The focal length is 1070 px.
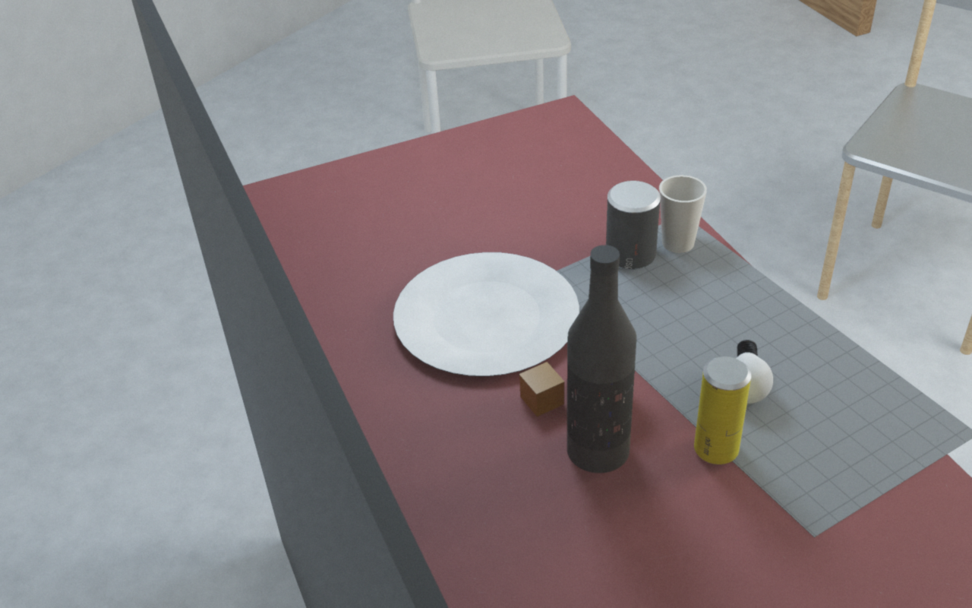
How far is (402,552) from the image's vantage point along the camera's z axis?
2.438 ft

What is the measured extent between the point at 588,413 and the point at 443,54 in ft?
6.65

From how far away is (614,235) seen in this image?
60.02 inches

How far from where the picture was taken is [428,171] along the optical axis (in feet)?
5.82

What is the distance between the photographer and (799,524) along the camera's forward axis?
1.20m

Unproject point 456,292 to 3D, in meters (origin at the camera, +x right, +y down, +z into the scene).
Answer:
(-0.043, -0.016, 1.527)

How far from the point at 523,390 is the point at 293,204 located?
1.894 feet

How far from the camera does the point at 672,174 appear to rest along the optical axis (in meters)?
3.35

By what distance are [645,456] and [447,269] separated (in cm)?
43.1

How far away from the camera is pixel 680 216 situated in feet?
5.01

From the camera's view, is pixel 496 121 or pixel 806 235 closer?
pixel 496 121

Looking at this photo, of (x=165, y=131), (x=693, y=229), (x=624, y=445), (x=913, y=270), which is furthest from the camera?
(x=165, y=131)

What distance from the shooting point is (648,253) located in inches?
60.58

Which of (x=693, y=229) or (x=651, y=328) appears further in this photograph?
(x=693, y=229)

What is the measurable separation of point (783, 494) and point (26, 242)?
267.0cm

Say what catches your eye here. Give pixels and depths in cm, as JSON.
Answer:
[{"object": "can", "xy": [633, 223], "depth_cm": 149.5}, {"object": "cube", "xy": [541, 389], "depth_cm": 132.4}]

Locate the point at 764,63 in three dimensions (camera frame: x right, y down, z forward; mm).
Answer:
(999, -863, 3848)

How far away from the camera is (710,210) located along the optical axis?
3.19 m
